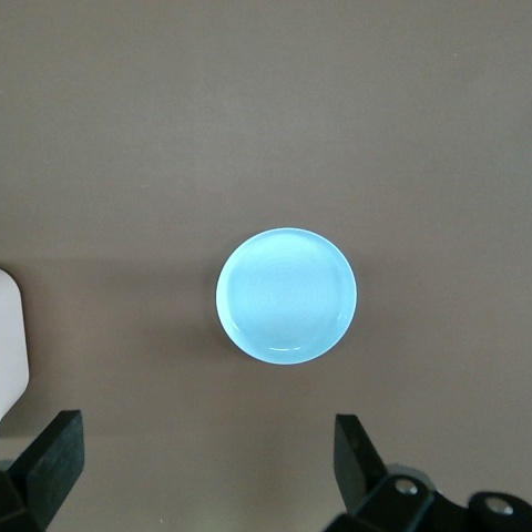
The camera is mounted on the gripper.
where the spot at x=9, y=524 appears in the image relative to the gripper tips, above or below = below
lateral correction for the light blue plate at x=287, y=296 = right
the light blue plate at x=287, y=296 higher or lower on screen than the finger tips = higher
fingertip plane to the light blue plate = 409 millimeters
